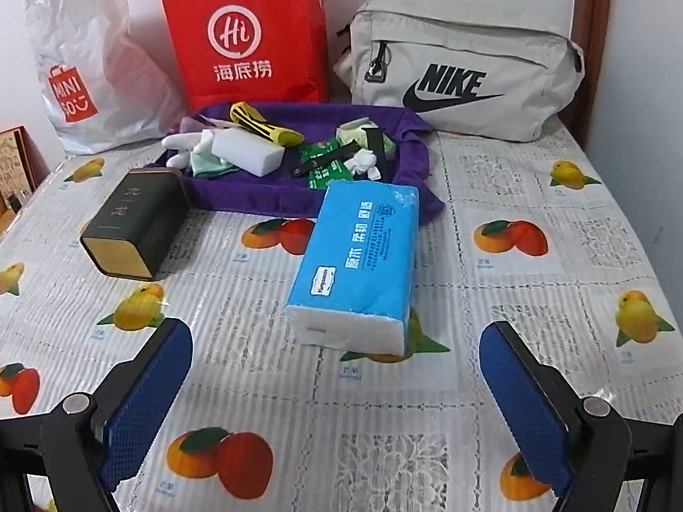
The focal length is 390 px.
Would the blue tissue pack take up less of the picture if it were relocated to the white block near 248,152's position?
Yes

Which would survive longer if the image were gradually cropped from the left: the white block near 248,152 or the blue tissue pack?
The blue tissue pack

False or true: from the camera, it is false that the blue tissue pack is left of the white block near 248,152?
True

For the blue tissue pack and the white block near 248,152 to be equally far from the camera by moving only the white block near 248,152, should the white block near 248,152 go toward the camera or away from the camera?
Toward the camera

